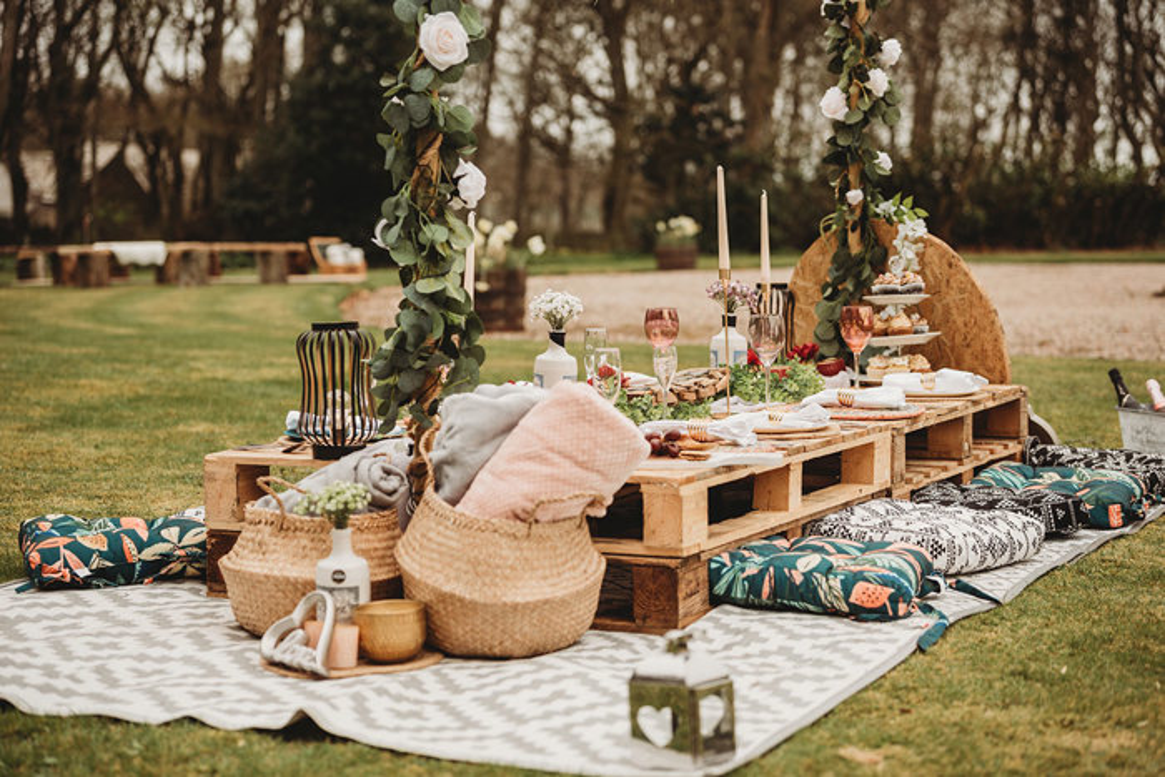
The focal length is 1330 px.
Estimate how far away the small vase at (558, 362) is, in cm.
471.1
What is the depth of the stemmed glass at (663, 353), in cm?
471.5
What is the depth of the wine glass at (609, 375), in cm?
457.8
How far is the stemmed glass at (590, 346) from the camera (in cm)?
466.8
